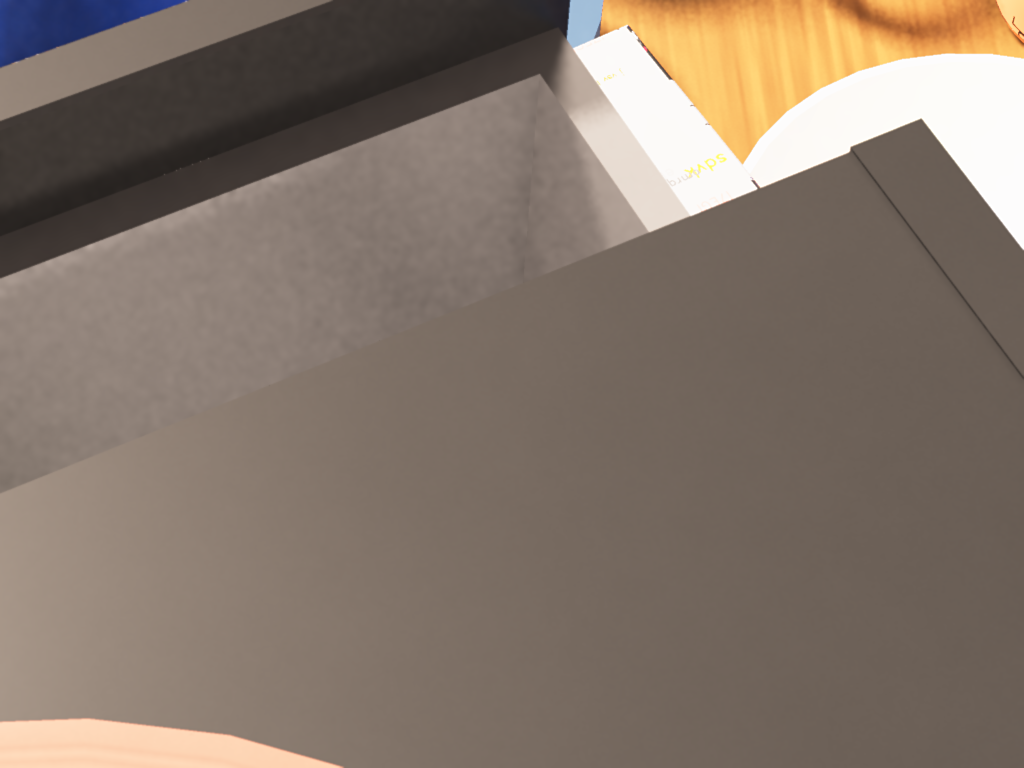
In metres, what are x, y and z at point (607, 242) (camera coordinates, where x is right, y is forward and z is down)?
(0.017, 0.514, -0.024)

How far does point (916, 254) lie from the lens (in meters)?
0.442

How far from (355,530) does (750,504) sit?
55 millimetres

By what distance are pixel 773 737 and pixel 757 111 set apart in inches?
19.94

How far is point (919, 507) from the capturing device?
41.6 cm

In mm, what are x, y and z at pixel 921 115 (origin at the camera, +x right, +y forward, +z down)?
(119, 864, -78)

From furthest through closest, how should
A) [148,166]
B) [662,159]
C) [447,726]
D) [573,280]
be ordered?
[662,159], [148,166], [573,280], [447,726]

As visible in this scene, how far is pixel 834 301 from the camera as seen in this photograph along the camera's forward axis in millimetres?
436

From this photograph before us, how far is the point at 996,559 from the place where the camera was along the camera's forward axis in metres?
0.412

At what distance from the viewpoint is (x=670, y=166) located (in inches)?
26.07

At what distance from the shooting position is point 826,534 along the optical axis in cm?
41.3

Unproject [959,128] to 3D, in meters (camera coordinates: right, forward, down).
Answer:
(0.130, 0.866, -0.074)

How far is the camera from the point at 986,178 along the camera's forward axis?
86.5cm

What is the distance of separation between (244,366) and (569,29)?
1.044 ft

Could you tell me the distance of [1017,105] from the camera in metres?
0.866

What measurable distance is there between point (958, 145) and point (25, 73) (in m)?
0.445

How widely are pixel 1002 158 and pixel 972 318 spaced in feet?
1.445

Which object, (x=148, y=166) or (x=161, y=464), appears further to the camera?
(x=148, y=166)

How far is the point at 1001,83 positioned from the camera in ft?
2.840

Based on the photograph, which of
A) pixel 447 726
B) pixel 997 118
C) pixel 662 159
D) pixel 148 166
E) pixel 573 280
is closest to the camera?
pixel 447 726

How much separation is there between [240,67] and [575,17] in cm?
36.1

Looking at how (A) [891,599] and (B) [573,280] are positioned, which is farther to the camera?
(B) [573,280]
